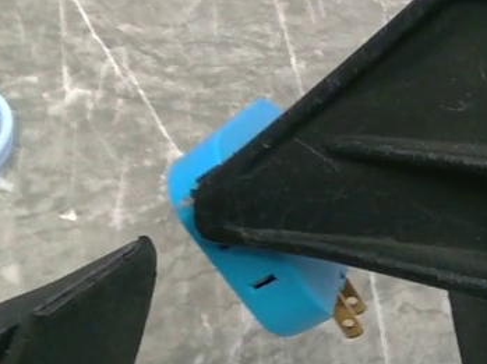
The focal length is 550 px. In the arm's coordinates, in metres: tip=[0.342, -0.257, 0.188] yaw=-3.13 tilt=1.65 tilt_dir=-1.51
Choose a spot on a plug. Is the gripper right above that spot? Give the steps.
Plug: at (290, 292)
Spot straight below the gripper: (300, 256)
Error right in the picture ≈ -0.007 m
Error up in the picture ≈ -0.019 m
Picture right, in the arm's axes = (cos(yaw), sin(yaw)) = (cos(-3.13), sin(-3.13)) = (-1.000, -0.012)
Picture up, in the arm's axes = (-sin(yaw), cos(yaw)) = (0.012, -1.000)
Move = error right × picture right + error up × picture up = -0.007 × (-1.000, -0.012) + (-0.019) × (0.012, -1.000) = (0.007, 0.019) m
Goal = tip + move = (0.342, -0.257) + (0.007, 0.019) = (0.349, -0.238) m
Distance to move = √(0.007² + 0.019²) = 0.02025 m
Lined up (within 0.02 m)? 0.02025 ≥ 0.02, so no
